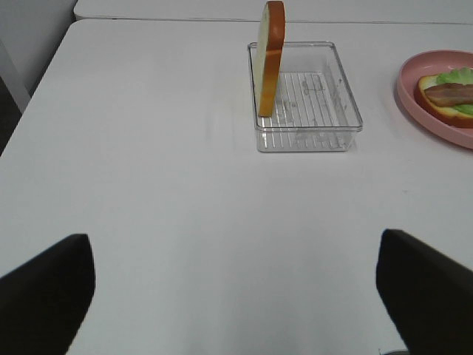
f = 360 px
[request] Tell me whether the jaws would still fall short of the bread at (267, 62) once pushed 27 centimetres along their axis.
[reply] Yes.
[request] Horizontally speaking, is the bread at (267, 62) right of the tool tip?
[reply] Yes.
